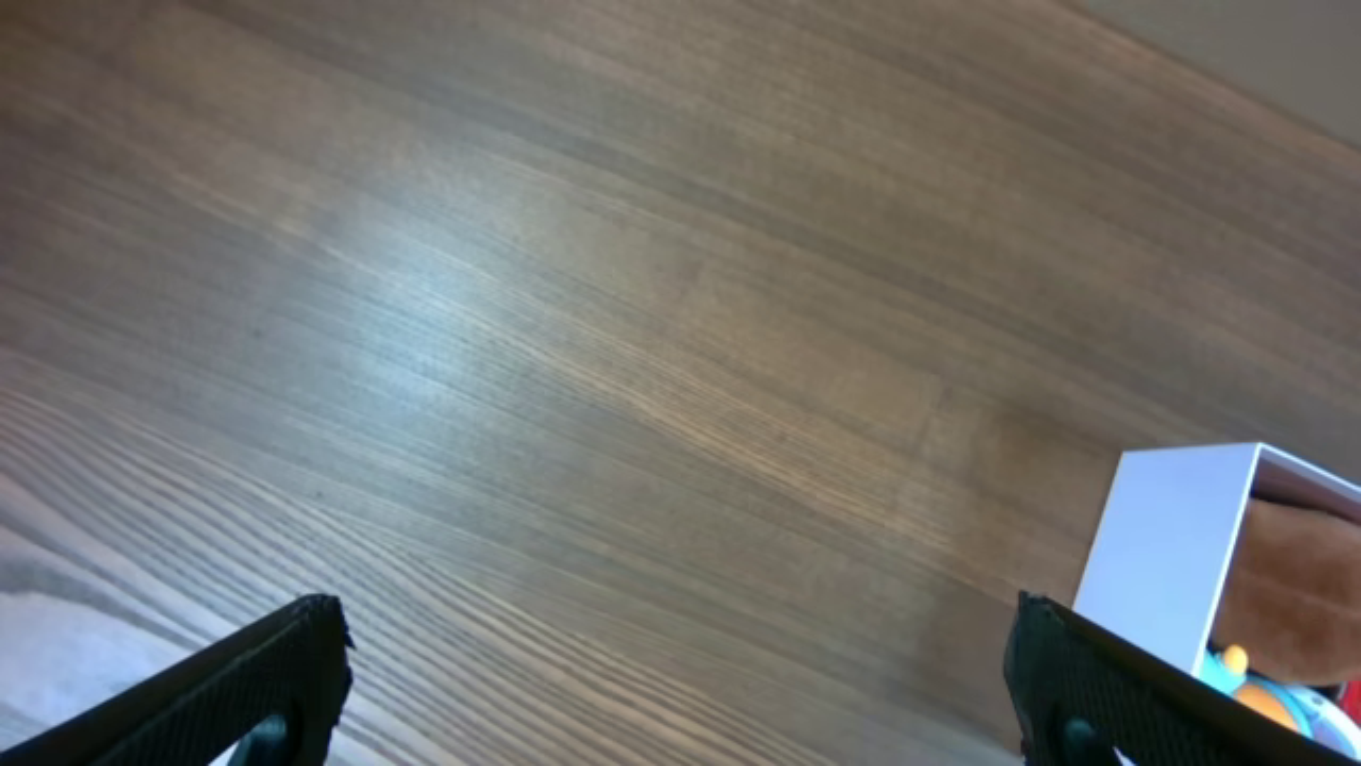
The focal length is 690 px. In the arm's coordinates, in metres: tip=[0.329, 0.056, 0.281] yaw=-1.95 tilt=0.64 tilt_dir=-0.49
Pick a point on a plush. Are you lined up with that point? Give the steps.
Plush: at (1287, 615)
Going straight down, the gripper lands at: (634, 537)
Offset right in the picture ≈ 0.321 m
Offset up in the picture ≈ -0.033 m
Picture right, in the arm's axes = (cos(yaw), sin(yaw)) = (cos(-1.95), sin(-1.95)) = (-0.370, -0.929)
Picture up, in the arm's axes = (-sin(yaw), cos(yaw)) = (0.929, -0.370)
Move = offset right × picture right + offset up × picture up = 0.321 × (-0.370, -0.929) + (-0.033) × (0.929, -0.370) = (-0.149, -0.286) m
New position = tip + move = (0.329, 0.056) + (-0.149, -0.286) = (0.180, -0.230) m
Length of the move = √((-0.149)² + (-0.286)²) = 0.322 m
Lined up (within 0.02 m)? 0.322 ≥ 0.02, so no
